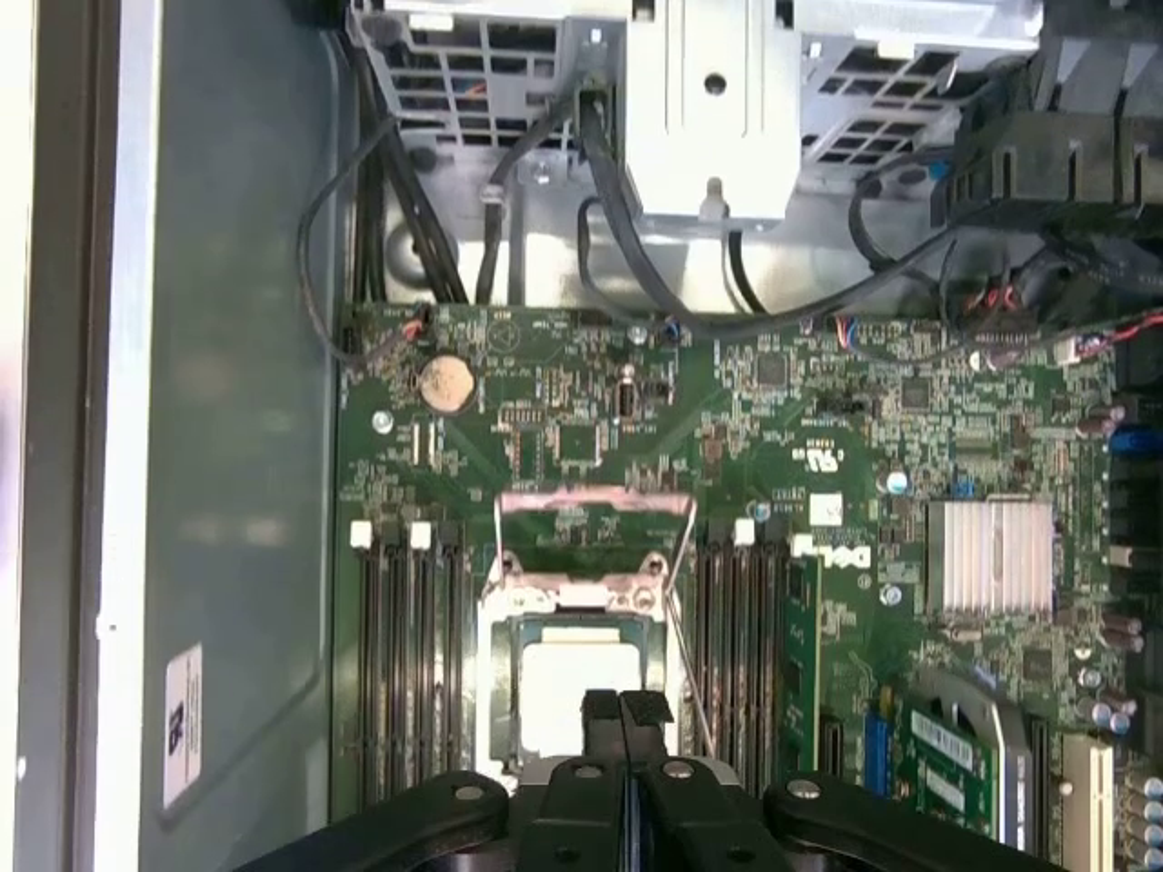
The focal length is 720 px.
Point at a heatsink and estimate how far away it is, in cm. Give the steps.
Location: (991, 549)
Opposite edges: (929, 557), (1051, 557)
Apparent size = 1051 − 929 = 122 px
Real size ≈ 4.7 cm
Depth = focal length × real size / apparent size = 720 × 4.7 / 122 = 27.7 cm
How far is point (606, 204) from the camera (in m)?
0.205
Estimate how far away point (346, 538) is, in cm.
26.7
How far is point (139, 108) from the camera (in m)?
0.118
